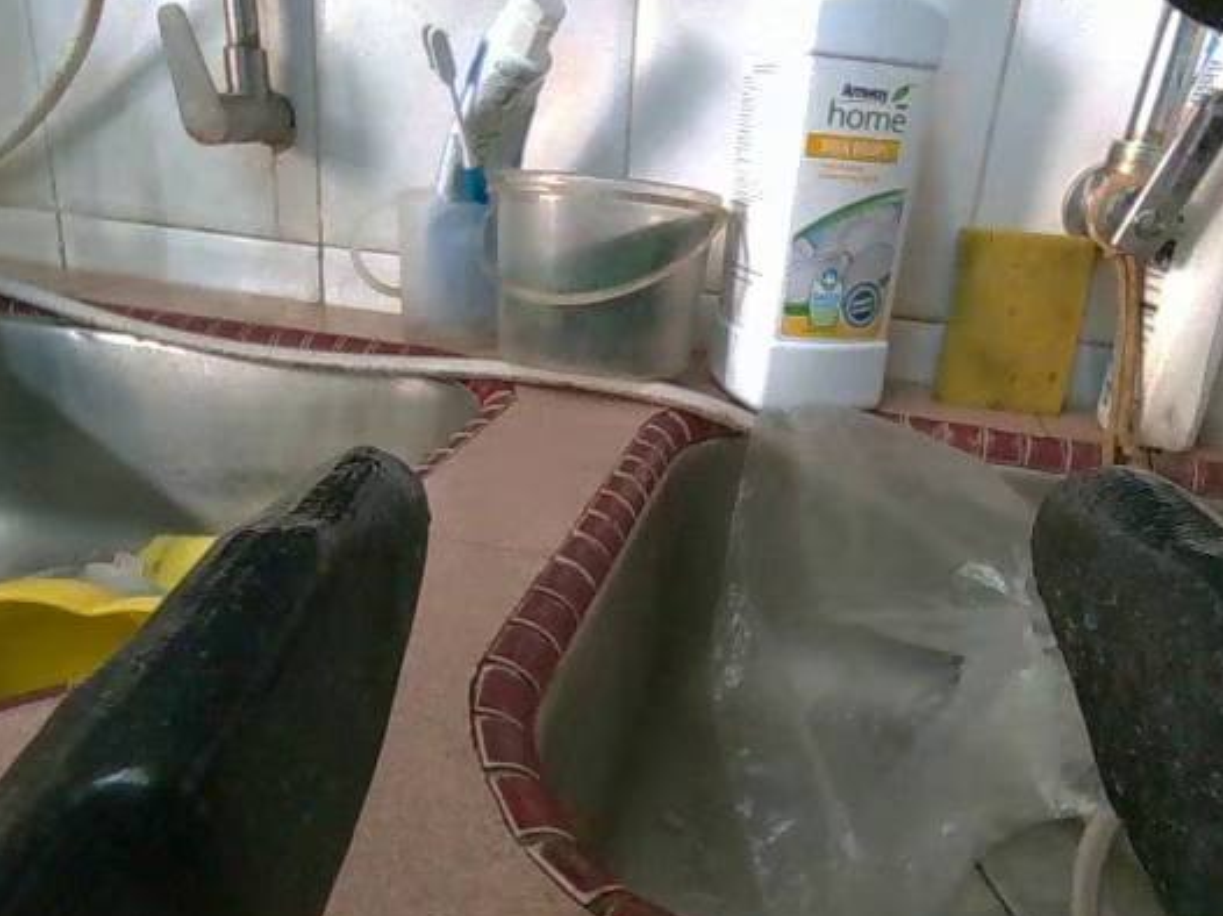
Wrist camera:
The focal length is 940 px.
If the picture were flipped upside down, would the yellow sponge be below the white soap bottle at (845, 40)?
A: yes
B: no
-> B
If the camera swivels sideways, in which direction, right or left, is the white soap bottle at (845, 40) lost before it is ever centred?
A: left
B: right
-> A
